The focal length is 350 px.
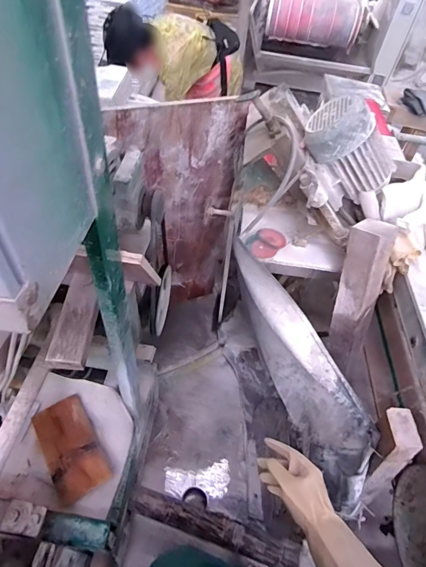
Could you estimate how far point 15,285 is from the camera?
0.265m

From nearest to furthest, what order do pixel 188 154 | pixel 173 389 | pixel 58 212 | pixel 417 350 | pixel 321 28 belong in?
pixel 58 212
pixel 417 350
pixel 188 154
pixel 173 389
pixel 321 28

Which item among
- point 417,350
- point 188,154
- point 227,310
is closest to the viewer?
point 417,350

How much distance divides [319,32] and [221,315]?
1955 mm

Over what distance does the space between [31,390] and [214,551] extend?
80.7 centimetres

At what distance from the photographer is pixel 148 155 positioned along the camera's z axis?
102.1 centimetres

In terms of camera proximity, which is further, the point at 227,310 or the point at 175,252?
the point at 227,310

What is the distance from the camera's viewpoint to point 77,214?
1.153 feet

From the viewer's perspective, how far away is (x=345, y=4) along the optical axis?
2132 mm

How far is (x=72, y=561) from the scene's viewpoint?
709 mm

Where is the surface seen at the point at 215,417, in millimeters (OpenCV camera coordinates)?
(10, 523, 1372)

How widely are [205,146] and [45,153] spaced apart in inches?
33.77

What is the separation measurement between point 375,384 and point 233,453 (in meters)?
0.587

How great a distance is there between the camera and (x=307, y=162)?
0.836 metres

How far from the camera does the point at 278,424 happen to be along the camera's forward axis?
3.928 ft

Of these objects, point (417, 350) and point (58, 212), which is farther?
point (417, 350)

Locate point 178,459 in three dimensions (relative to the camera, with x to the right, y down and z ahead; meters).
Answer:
(-0.124, 0.632, 1.259)

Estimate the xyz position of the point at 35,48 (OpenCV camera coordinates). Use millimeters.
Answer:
(-124, -165, 247)

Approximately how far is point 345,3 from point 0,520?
286.6cm

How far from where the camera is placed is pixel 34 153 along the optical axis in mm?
263

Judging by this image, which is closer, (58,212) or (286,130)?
(58,212)

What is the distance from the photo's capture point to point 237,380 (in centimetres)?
144.2

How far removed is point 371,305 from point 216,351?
0.723m
